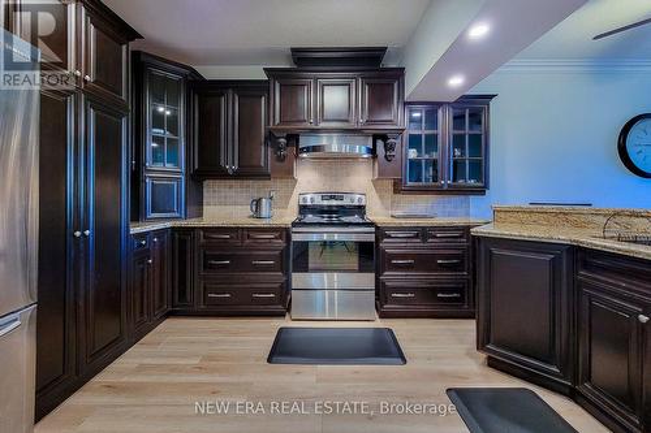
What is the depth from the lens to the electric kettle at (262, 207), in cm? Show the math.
Opposite edges: (249, 207), (272, 207)
Actual size across the line of sight ≈ 23.5 cm
Size in the image = 272 - 249 = 23 px
Focal length ≈ 340 px
Distance from the camera = focal length × actual size / size in the image = 340 × 23.5 / 23 = 347.4 cm
